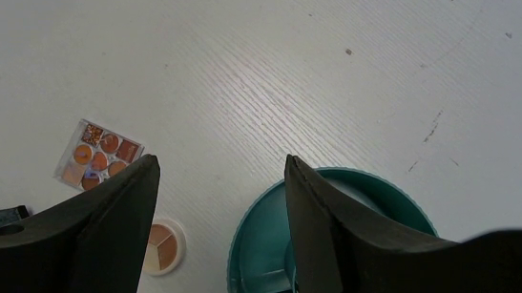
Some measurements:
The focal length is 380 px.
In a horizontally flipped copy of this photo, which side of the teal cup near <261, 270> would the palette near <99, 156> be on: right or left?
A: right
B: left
A
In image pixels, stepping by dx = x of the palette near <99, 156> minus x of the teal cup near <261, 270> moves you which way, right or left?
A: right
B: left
B
